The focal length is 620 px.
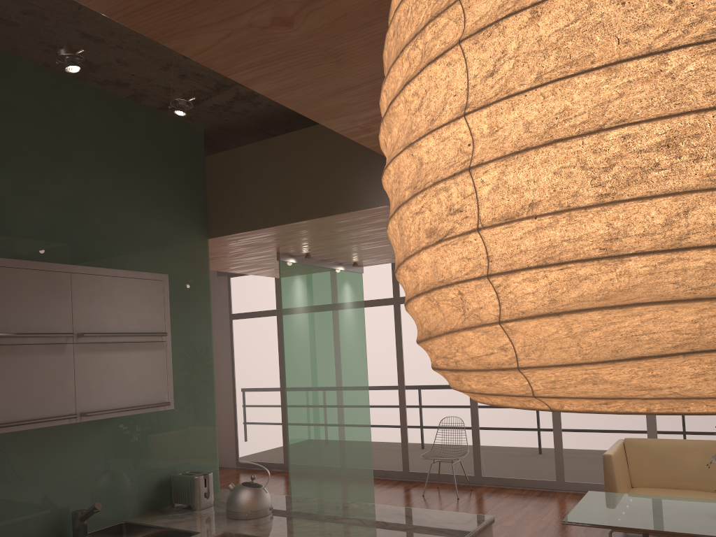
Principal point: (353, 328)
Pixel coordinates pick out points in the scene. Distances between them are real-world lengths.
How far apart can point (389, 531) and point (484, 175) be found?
2.93m

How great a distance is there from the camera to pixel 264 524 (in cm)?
329

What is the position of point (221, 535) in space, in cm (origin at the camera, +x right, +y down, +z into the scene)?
(-68, 107, 319)

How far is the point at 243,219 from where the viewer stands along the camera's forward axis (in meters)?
4.09

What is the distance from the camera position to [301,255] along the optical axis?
17.0 ft

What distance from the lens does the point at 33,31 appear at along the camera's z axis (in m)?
2.94

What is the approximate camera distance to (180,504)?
3.82m

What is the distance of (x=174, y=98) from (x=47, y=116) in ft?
3.09

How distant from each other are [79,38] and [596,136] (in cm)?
338

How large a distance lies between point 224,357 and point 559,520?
5.92 m

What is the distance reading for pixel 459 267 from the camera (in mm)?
354

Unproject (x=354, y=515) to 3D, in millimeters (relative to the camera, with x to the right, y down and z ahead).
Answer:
(7, 1024, 3375)

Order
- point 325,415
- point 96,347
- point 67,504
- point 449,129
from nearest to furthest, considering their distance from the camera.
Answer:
point 449,129 → point 96,347 → point 67,504 → point 325,415

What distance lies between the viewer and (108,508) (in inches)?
136

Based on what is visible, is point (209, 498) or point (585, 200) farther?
point (209, 498)

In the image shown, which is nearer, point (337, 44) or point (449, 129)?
point (449, 129)

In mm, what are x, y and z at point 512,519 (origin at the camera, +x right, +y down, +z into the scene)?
(1613, 1939, 6252)

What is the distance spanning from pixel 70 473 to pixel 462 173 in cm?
343

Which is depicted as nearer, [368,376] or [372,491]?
[372,491]

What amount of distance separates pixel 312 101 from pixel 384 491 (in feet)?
20.1

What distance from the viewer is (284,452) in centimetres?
945

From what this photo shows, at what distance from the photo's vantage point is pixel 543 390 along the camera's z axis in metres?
0.34

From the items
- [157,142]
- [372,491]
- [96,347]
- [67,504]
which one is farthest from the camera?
[372,491]
